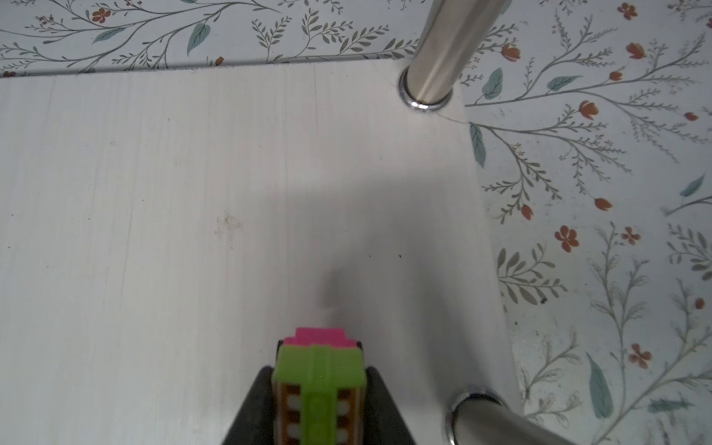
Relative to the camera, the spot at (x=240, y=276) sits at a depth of 13.6 cm.
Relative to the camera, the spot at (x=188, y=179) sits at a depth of 14.4 cm.
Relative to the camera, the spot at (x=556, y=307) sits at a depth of 22.0 cm.
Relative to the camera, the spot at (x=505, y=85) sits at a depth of 25.8 cm.
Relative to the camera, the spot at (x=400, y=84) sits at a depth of 17.0 cm.
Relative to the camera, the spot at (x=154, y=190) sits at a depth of 14.1 cm.
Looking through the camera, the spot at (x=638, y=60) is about 27.7 cm away.
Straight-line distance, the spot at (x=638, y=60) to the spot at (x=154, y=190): 38.0 cm.
